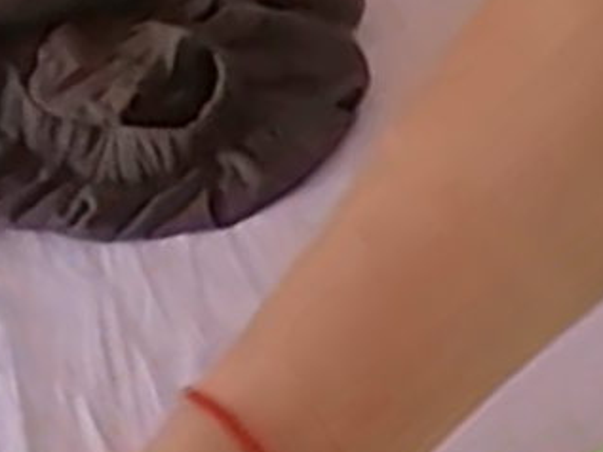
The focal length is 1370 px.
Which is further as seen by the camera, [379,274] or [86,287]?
[86,287]

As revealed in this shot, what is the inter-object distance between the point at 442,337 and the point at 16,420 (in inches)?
15.76

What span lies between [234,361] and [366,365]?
3.2 cm

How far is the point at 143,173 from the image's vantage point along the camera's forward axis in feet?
2.542

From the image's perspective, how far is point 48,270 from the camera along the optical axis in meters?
0.741

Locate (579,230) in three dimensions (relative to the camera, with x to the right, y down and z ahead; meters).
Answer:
(0.069, 0.001, 0.336)

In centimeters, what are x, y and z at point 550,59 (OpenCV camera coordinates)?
(6.1, -4.1, 33.6)

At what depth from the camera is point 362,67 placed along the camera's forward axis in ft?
2.696

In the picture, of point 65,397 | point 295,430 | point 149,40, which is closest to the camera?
point 295,430

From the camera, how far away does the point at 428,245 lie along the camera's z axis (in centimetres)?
33.2

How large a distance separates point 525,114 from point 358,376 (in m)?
0.075

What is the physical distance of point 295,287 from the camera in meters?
0.340

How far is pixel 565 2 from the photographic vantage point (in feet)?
1.113

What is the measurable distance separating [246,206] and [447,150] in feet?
1.437

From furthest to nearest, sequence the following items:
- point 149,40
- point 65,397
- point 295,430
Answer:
point 149,40 → point 65,397 → point 295,430

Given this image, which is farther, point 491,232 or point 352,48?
point 352,48

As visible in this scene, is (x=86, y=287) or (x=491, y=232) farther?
(x=86, y=287)

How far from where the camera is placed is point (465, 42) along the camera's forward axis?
0.347 metres

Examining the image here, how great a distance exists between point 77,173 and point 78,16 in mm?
108

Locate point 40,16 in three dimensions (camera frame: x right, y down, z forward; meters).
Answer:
(-0.155, -0.125, 0.832)

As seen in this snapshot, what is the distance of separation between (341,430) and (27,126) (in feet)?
1.646

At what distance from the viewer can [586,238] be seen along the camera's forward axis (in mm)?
338

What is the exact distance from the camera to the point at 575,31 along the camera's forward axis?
0.336 meters
